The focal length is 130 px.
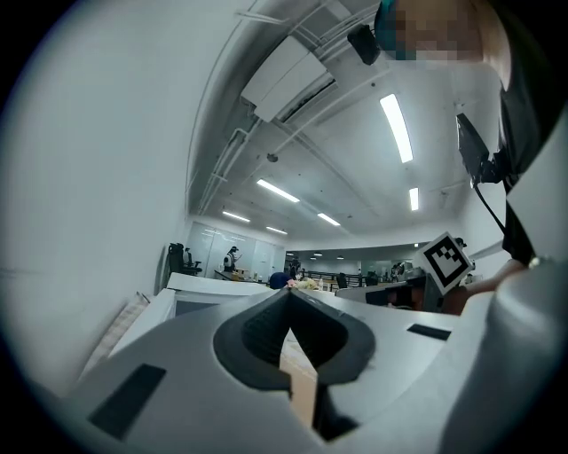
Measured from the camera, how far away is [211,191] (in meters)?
3.266

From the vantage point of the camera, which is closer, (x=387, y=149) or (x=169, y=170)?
(x=169, y=170)

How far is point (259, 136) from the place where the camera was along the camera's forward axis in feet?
8.242

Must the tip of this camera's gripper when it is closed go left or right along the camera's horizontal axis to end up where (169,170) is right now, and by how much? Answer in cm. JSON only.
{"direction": "left", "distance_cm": 96.9}

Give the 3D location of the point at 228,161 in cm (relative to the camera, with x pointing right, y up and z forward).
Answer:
(-106.6, 119.9, 226.2)

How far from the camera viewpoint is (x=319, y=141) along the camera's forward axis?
2.310 metres

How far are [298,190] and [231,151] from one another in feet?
8.508

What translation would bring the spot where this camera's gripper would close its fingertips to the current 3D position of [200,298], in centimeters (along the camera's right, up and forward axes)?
(-25.6, -15.9, 21.2)

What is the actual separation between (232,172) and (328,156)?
2794mm

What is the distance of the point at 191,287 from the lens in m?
0.337

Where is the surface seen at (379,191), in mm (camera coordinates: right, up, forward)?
(2587, 954, 3192)

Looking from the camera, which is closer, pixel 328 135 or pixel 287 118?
pixel 287 118

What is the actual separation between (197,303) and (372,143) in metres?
3.130

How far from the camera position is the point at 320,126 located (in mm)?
2000

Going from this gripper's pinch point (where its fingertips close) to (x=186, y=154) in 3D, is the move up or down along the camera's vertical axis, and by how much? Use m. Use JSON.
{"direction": "up", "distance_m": 0.835}

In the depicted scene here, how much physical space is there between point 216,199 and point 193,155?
407.8 cm

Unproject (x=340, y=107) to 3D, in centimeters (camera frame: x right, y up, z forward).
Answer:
(85.9, 185.1, 160.4)

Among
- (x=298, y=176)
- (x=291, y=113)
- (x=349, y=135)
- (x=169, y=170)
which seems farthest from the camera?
(x=298, y=176)

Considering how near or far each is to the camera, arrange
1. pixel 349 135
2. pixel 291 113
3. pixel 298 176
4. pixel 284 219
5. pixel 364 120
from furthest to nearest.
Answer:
1. pixel 284 219
2. pixel 298 176
3. pixel 349 135
4. pixel 364 120
5. pixel 291 113

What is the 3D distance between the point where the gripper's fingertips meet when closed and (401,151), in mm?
2406

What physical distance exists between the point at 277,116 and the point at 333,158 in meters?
1.620

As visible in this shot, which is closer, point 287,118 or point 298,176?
point 287,118

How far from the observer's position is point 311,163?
3034 millimetres

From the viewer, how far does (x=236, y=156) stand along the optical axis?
6.736 feet

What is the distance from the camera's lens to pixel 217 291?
1.259ft

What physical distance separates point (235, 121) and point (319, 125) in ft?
5.037

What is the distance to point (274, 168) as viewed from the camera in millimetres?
3407
